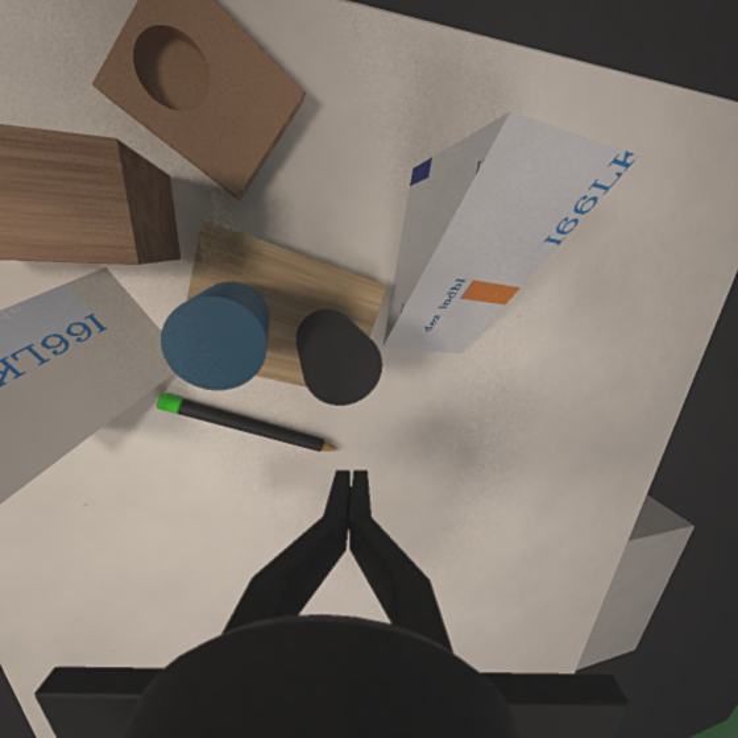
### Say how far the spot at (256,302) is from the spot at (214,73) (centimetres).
10.5

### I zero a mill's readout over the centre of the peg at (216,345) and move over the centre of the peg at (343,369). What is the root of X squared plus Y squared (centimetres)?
5.4

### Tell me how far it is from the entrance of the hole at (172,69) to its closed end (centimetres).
0.9

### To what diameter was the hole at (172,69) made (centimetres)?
3.0

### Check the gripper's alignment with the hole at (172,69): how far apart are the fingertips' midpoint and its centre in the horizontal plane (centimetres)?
19.3

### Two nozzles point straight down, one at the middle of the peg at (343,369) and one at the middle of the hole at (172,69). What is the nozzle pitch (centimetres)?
14.1

